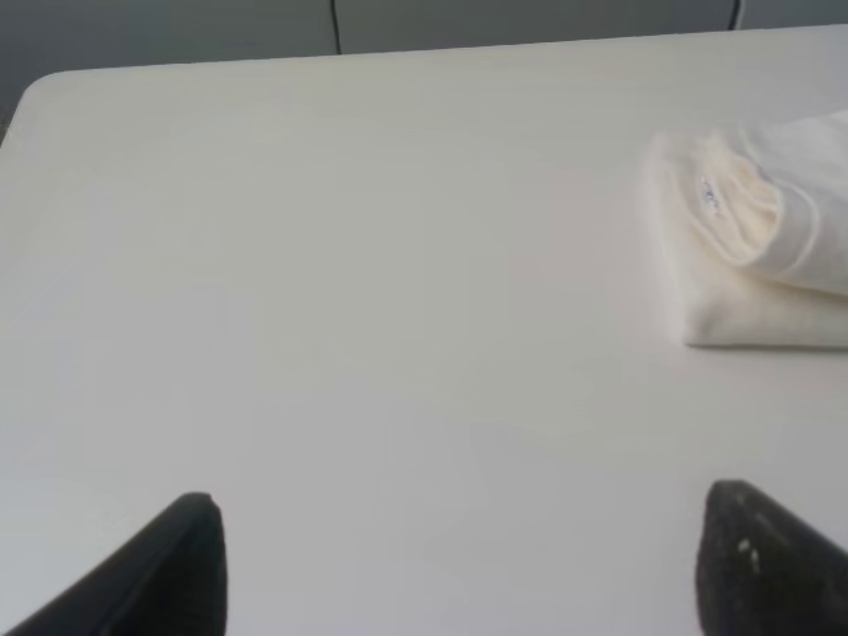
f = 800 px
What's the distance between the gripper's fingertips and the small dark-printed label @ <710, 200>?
17 inches
